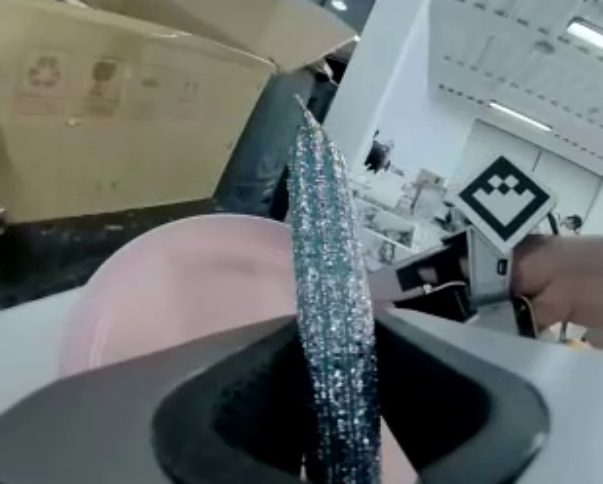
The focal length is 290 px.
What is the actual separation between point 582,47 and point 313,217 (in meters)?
3.631

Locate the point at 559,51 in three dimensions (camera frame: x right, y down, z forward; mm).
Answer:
(2767, -1868, 1972)

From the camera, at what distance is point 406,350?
85 millimetres

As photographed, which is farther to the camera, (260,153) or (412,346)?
(260,153)

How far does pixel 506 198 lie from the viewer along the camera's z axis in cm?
18.7

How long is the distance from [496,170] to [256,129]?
974mm

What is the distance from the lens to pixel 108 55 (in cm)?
23.8

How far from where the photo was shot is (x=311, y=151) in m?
0.098

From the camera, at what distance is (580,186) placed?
4016 mm

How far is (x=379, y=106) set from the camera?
1.357 meters

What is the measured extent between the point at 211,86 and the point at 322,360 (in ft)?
1.332

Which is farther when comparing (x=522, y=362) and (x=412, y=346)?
(x=412, y=346)

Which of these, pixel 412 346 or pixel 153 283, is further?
pixel 153 283

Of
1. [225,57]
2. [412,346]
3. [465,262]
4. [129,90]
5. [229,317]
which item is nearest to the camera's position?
[412,346]

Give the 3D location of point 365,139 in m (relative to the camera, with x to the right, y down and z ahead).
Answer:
(0.337, -0.530, 1.446)

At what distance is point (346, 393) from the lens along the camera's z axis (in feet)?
0.296

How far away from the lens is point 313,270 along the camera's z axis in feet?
0.306

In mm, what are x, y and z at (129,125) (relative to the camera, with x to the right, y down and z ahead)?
(-217, -132, 322)

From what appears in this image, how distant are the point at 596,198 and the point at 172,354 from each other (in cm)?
676.2

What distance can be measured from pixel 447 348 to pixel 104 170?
0.409 m

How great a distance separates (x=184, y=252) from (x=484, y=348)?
21.8 centimetres

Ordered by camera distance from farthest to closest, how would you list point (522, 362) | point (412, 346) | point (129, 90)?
point (129, 90), point (412, 346), point (522, 362)

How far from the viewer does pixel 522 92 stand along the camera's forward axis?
3385 mm
